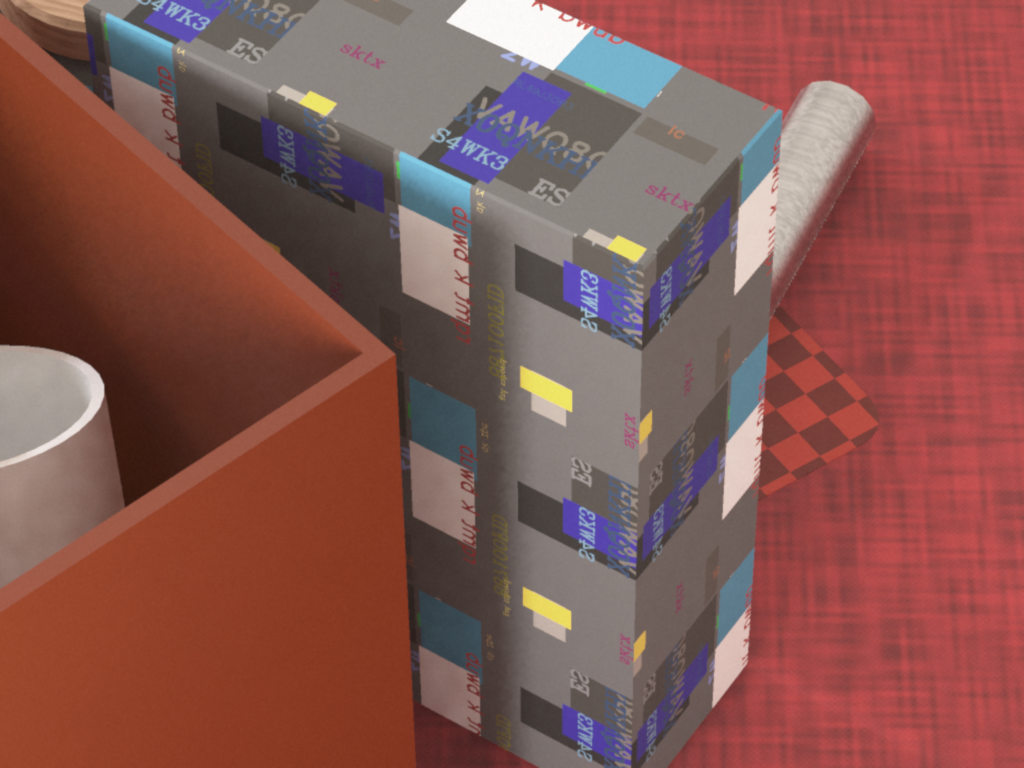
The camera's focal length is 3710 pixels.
Range to the box near <513, 324>?

~0.892m

If you stretched a string from the box near <513, 324> straight to the spot at <705, 577>, how long would it be?

~0.122m

How far is the spot at <940, 333> from the spot at <459, 624>?

~0.211m

How distant is the spot at <606, 706> from the spot at <173, 151>?

~0.189m

What's the 3D distance the spot at <413, 562> to the spot at <698, 162>?

~0.171m

what is distance of the spot at <698, 162> to the camera

~0.870m

By what amount is the spot at <940, 333> deeper than the spot at <173, 151>?

~0.203m

